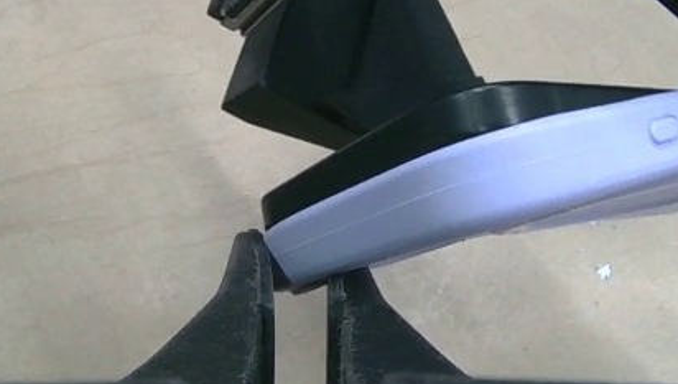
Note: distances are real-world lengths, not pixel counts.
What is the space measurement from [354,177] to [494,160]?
2.2 cm

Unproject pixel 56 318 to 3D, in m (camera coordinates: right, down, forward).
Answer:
(-0.099, 0.044, 0.245)

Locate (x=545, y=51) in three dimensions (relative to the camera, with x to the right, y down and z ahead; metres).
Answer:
(0.093, -0.064, 0.327)

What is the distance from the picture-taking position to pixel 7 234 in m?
0.262

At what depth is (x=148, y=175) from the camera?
279 mm

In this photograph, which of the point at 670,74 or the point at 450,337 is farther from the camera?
the point at 670,74

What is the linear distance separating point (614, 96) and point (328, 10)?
82 mm

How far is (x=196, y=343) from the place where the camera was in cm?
9.0

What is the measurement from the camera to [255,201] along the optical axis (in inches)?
10.86

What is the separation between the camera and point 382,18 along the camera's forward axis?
176 mm

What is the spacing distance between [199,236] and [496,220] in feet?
0.601

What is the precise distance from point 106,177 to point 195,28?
0.283 feet

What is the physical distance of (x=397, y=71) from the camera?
0.176 m

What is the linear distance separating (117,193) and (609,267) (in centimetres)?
18.8

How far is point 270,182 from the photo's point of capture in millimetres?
280

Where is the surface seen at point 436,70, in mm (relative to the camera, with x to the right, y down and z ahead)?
(25, -31, 182)

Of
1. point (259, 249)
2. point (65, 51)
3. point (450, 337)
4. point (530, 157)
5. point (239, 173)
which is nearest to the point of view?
point (530, 157)

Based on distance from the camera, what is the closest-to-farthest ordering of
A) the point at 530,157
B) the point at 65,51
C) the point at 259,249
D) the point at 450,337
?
the point at 530,157 → the point at 259,249 → the point at 450,337 → the point at 65,51

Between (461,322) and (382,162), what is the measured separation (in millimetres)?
159

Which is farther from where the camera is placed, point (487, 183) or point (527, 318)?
point (527, 318)

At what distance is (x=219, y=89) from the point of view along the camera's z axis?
11.99 inches

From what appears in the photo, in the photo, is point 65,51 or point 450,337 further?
point 65,51

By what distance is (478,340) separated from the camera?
25.1 cm
